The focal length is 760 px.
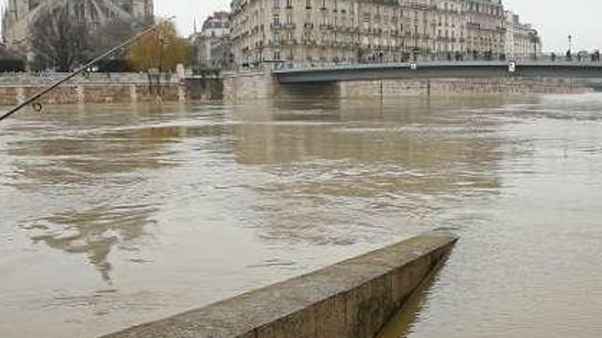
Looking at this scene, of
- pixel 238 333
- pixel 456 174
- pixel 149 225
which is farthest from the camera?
pixel 456 174

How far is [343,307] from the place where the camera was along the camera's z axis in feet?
19.9

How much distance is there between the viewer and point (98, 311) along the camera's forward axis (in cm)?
750

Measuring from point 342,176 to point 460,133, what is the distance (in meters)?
15.4

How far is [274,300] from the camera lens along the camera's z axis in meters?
5.63

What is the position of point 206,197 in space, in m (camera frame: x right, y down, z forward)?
(-1.81, 0.55, 14.61)

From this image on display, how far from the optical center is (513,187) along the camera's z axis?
610 inches

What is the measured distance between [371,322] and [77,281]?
12.1 ft

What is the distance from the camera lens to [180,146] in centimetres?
2686

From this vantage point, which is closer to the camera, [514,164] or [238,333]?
[238,333]

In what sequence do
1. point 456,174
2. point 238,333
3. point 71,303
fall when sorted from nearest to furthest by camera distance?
point 238,333
point 71,303
point 456,174

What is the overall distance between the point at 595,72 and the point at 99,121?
38977mm

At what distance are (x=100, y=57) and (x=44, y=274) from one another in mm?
2584

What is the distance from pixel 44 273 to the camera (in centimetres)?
900

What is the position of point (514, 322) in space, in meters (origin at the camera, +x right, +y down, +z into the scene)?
(1.98, 1.43, 6.97)

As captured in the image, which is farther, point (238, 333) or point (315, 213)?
point (315, 213)

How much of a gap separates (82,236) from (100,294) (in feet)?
10.4

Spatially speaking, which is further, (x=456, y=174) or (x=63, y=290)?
(x=456, y=174)

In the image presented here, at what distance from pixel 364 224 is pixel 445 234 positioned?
180 cm

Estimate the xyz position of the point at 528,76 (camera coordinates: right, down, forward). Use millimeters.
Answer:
(20649, -8407, 67647)

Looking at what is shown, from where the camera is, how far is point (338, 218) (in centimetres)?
1227

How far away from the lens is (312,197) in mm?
14435

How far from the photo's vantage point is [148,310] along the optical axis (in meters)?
7.47
